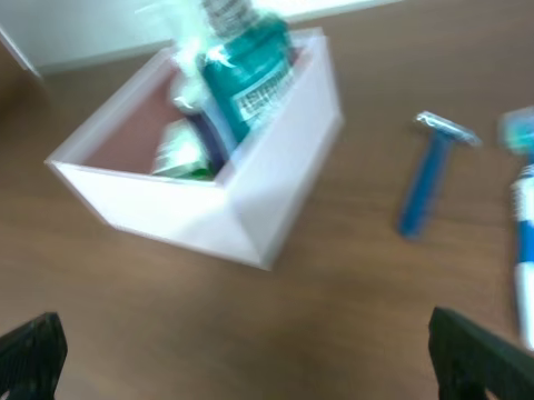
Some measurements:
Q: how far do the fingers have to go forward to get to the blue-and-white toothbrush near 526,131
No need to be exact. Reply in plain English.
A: The gripper's remaining advance to be level with the blue-and-white toothbrush near 526,131 is 8 inches.
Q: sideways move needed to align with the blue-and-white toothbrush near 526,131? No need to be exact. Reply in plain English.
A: Relative to the jaws, the side-to-side position of the blue-and-white toothbrush near 526,131 is 9 inches to the right.
